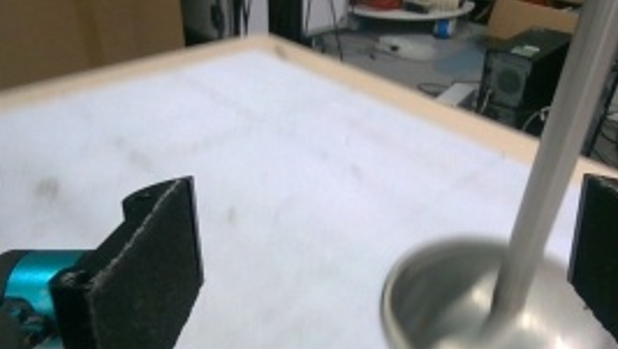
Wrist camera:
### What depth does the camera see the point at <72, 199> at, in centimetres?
40.3 cm, roughly.

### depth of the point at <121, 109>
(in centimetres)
Around 54.1 cm.

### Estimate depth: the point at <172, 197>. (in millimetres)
91 mm from the camera.

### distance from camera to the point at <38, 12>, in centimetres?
Its depth is about 177.3 cm.

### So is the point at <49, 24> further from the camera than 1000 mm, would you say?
Yes

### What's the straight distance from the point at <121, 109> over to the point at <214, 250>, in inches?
About 10.3 in apart.

